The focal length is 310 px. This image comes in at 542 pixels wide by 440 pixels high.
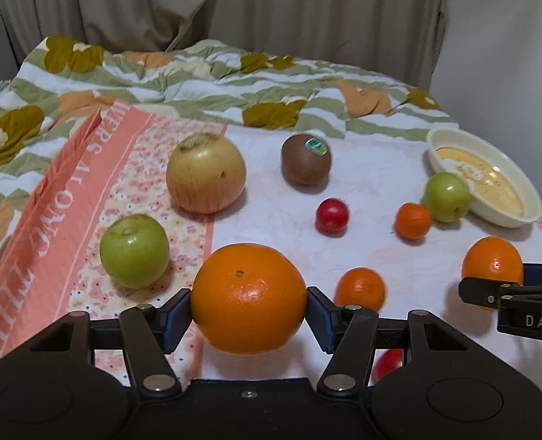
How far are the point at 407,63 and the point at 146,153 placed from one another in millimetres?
1519

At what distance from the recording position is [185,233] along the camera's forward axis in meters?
0.252

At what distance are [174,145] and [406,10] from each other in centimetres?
144.2

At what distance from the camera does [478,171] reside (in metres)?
0.382

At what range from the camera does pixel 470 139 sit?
1.332 feet

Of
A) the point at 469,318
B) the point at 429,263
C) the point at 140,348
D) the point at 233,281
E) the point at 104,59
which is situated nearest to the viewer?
the point at 140,348

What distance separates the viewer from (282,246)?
25.5 centimetres

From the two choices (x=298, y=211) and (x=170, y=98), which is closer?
(x=298, y=211)

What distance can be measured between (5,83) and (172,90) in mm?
799

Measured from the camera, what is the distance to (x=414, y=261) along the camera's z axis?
0.258 metres

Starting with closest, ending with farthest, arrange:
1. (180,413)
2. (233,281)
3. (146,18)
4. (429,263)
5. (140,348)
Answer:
(180,413) → (140,348) → (233,281) → (429,263) → (146,18)

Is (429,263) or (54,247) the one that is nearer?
(54,247)

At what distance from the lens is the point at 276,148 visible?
35.4 cm

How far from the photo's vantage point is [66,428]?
0.122 feet

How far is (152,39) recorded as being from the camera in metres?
1.124

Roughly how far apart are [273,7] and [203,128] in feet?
3.702

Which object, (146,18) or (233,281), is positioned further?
(146,18)

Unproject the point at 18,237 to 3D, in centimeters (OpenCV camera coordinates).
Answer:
(-20.4, 1.4, 18.6)

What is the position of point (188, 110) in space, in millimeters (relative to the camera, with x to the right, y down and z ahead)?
(-206, -281, 725)

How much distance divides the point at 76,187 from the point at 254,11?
4.269ft

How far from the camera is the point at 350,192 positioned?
0.312m

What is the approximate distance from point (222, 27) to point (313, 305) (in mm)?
1421

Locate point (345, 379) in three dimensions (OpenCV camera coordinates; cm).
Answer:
(1.8, 3.7, 6.4)
